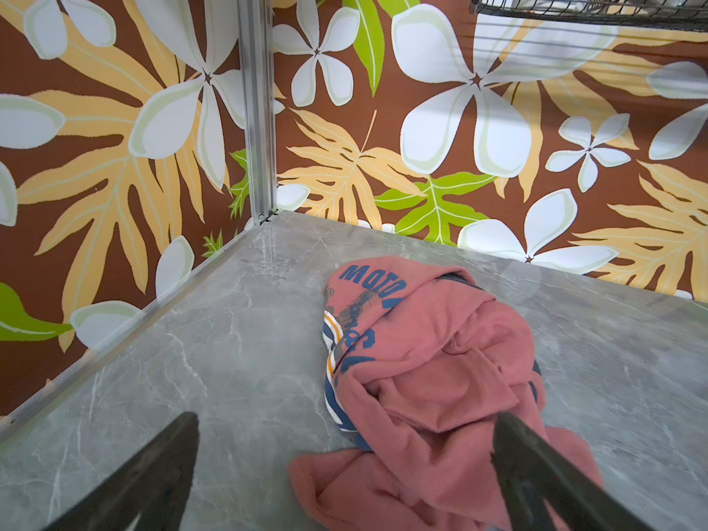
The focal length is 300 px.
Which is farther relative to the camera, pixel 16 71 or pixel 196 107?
pixel 196 107

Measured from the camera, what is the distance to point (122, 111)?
284 mm

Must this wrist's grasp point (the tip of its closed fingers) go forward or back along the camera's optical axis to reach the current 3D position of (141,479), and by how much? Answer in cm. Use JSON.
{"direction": "back", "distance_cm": 2.6}

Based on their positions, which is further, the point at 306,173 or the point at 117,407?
the point at 306,173

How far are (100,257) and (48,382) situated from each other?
11.7 centimetres

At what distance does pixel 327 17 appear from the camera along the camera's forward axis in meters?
0.417

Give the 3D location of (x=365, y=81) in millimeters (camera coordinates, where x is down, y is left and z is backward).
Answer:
(-257, -17, -443)

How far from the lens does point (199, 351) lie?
27.2cm

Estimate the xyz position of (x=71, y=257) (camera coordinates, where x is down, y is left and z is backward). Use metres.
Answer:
(-0.007, 0.262, -0.268)

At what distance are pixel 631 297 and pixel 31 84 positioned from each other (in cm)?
68.0

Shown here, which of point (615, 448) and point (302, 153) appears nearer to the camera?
point (615, 448)

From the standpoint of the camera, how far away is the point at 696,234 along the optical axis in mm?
432

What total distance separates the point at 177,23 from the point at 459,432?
45.4 cm

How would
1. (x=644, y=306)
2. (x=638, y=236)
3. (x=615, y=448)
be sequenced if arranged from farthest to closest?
(x=638, y=236)
(x=644, y=306)
(x=615, y=448)

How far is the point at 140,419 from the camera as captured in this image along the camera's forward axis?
0.218m

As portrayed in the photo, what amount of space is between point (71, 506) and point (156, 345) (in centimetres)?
11.8

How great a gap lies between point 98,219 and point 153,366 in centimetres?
15.0

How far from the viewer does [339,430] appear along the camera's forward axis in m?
0.230

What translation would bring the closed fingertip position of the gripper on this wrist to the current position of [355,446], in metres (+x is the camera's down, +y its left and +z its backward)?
(0.075, -0.004, -0.127)

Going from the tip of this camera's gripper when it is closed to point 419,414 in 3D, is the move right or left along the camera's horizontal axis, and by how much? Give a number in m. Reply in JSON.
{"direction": "right", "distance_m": 0.045}

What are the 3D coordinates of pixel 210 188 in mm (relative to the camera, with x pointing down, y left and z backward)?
(-107, 213, -434)

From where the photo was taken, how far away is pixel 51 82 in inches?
8.81

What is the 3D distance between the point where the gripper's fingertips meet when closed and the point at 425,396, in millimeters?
133

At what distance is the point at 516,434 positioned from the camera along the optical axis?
83mm

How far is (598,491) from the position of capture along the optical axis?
6.5 cm

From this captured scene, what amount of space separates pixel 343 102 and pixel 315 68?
6.1cm

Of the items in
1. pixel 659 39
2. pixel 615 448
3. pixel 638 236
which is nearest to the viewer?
pixel 615 448
